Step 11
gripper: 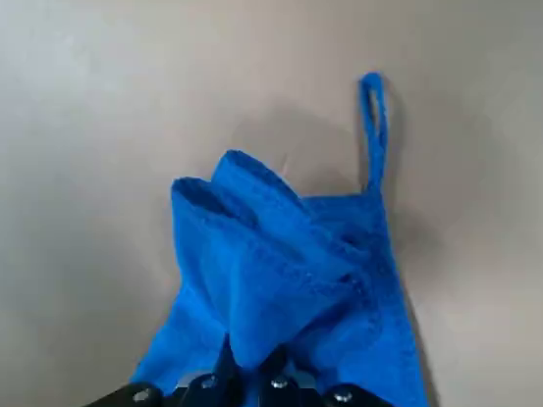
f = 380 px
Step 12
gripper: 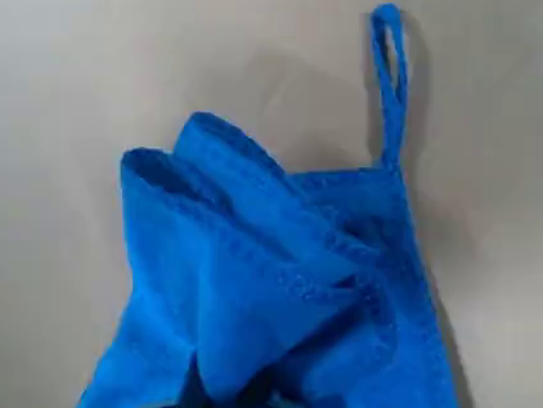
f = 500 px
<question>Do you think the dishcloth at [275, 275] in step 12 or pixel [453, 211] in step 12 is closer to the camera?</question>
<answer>The dishcloth at [275, 275] in step 12.</answer>
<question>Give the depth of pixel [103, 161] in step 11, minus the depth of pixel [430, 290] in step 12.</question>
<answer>30 mm.</answer>
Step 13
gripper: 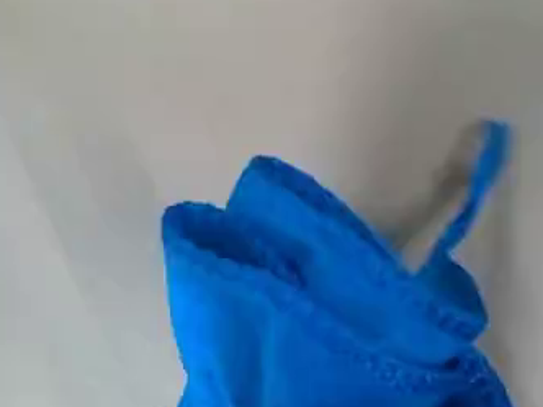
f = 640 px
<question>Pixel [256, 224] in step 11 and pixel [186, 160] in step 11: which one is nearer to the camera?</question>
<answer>Pixel [256, 224] in step 11.</answer>
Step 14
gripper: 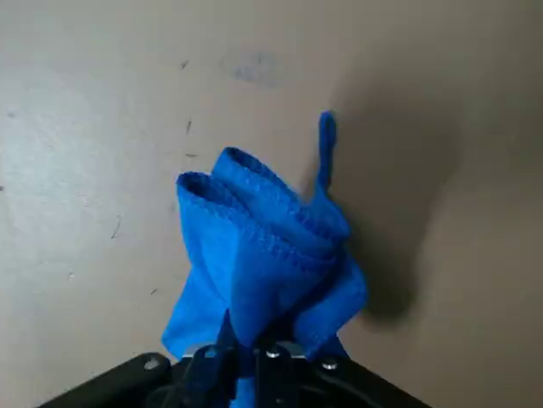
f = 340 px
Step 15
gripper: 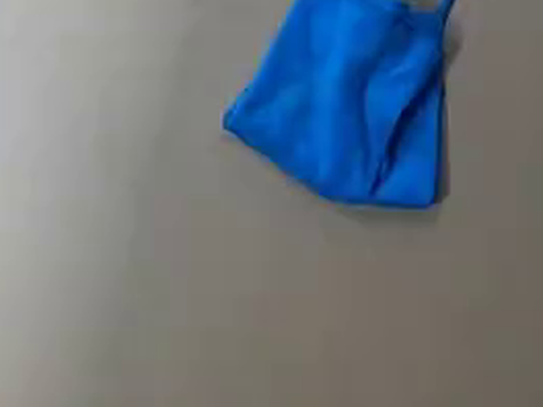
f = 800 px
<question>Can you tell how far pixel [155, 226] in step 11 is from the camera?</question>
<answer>185 mm.</answer>
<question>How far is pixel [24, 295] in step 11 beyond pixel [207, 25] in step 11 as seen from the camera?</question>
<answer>51 mm.</answer>
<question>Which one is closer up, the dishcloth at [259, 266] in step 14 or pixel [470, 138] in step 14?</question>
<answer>The dishcloth at [259, 266] in step 14.</answer>
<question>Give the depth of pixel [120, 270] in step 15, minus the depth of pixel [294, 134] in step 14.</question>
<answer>391 mm.</answer>
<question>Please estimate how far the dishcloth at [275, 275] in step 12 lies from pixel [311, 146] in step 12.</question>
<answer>52 mm.</answer>
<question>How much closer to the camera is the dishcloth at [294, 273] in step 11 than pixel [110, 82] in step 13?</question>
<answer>135 mm.</answer>
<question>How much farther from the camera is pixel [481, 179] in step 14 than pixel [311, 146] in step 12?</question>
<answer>55 mm.</answer>
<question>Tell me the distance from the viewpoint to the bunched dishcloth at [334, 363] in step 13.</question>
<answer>122 mm.</answer>
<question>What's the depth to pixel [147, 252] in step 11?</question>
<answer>188 mm.</answer>
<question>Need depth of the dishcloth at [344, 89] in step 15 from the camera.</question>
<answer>566 mm.</answer>
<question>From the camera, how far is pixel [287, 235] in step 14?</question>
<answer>132 mm.</answer>
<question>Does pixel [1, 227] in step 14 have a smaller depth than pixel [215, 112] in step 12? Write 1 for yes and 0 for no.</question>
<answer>0</answer>
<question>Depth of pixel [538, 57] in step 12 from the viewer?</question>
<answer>137 mm.</answer>
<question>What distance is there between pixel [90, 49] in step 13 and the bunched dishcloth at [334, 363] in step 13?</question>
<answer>181 mm.</answer>
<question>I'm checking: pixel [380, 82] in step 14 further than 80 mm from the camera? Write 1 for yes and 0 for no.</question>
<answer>1</answer>
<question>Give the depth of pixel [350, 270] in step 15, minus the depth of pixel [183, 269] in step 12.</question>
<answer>478 mm.</answer>
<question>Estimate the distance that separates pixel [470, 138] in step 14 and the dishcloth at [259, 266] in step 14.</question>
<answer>160 mm.</answer>
